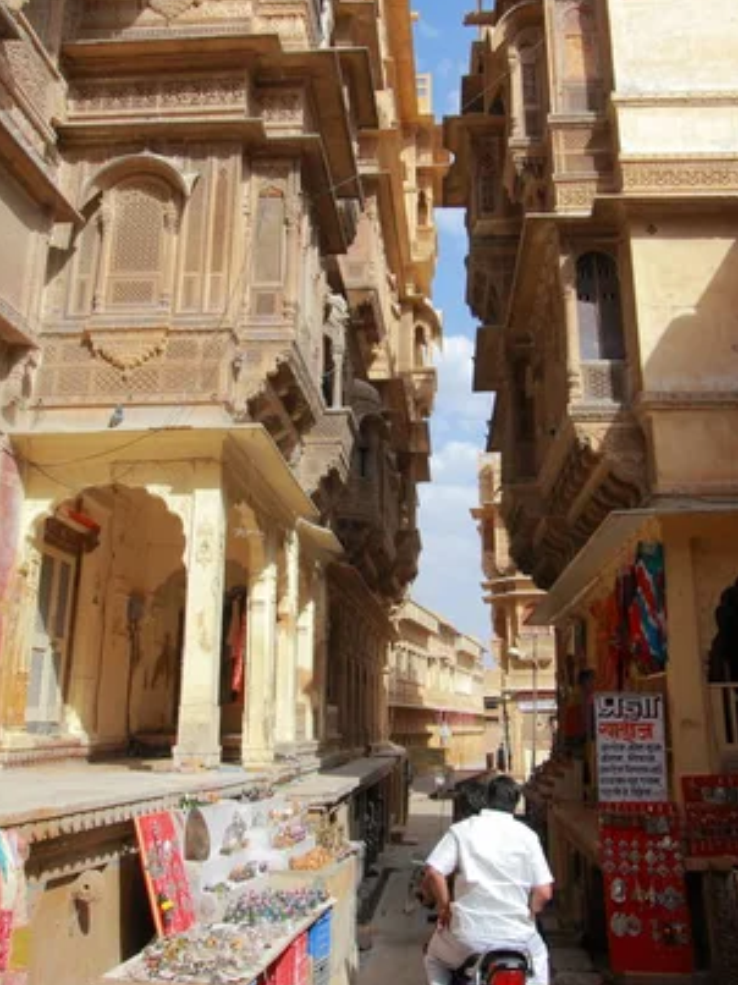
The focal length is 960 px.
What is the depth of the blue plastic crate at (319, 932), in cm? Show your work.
Endpoints: (321, 914), (321, 960)
Actual size: about 30.1 cm
Size in pixels = 960 - 914 = 46 px
Depth = focal length * actual size / size in pixels = 960 * 30.1 / 46 = 628.2 cm
